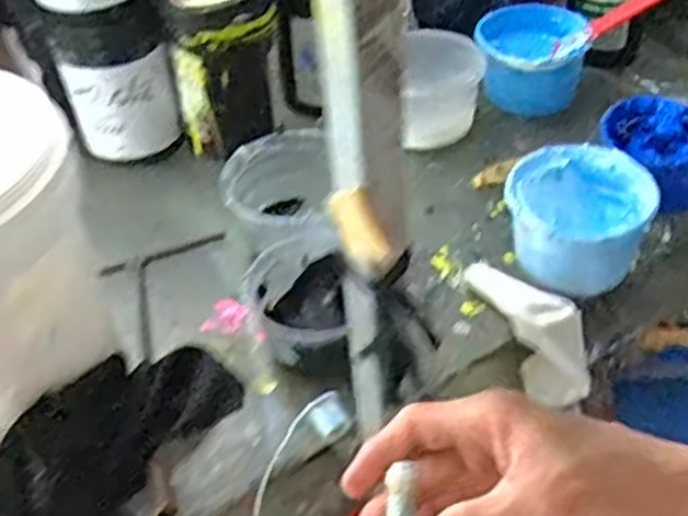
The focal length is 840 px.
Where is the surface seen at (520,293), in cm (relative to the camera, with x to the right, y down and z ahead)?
(15.1, 3.0, 70.1)

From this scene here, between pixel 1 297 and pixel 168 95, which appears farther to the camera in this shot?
pixel 168 95

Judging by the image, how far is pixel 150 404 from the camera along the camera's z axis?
0.633 metres

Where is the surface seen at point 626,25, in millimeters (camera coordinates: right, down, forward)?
(321, -265, 929)

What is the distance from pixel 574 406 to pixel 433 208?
0.745ft

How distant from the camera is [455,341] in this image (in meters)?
0.689

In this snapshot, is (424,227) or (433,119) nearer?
(424,227)

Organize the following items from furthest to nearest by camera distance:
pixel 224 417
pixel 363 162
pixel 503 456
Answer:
1. pixel 224 417
2. pixel 363 162
3. pixel 503 456

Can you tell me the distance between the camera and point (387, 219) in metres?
0.447

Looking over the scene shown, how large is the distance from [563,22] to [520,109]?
4.60 inches

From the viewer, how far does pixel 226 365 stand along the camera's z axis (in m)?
0.693

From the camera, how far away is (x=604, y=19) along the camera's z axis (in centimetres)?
93.5

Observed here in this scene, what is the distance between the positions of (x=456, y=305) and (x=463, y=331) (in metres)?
0.043

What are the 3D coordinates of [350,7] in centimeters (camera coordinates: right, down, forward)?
(0.3, -11.2, 37.3)

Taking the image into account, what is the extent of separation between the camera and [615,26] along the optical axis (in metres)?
0.935

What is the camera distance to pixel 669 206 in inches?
30.54

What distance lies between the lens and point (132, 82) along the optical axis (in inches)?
33.01

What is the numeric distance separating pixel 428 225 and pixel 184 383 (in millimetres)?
284

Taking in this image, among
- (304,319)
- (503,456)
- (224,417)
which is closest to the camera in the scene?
(503,456)

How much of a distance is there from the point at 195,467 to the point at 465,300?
10.39 inches

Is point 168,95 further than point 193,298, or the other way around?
point 168,95

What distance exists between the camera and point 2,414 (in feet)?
1.926

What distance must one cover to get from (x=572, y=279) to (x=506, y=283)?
2.32 inches
